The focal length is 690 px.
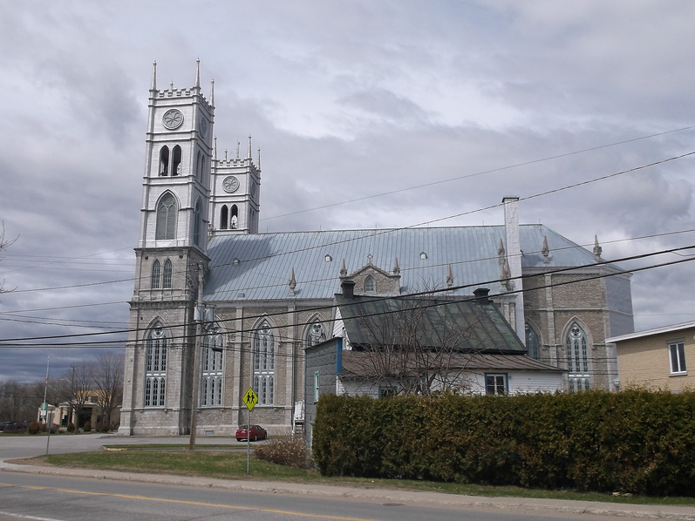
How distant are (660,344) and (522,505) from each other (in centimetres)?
1686

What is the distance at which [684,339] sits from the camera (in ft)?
91.1

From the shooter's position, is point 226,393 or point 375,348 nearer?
point 375,348

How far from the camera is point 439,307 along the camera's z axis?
1347 inches

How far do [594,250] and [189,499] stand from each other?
4455 cm

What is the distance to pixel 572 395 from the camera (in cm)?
1862

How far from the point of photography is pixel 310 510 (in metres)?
13.9

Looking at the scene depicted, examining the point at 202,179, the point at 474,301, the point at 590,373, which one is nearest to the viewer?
the point at 474,301

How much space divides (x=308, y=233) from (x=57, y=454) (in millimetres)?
36738

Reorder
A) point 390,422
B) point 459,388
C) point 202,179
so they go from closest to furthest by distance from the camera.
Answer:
point 390,422 → point 459,388 → point 202,179

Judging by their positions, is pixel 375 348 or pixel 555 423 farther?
pixel 375 348

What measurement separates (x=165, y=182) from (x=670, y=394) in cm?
4837

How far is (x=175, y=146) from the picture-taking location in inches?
2345

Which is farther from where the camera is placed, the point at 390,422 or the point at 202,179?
the point at 202,179

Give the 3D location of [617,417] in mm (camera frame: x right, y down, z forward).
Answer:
(6877, 4005, 17574)

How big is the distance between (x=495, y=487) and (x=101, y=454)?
17.9 m

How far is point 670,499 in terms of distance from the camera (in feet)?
53.9

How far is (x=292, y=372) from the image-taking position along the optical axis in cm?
5416

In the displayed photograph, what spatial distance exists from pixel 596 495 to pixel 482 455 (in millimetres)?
3143

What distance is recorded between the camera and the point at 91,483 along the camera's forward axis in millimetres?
19426

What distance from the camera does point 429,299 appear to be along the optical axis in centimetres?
3183

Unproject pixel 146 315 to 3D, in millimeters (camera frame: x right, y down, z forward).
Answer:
(-16000, 4420, 55135)

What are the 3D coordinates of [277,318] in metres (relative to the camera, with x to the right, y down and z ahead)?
(-5.77, 4.80, 57.13)
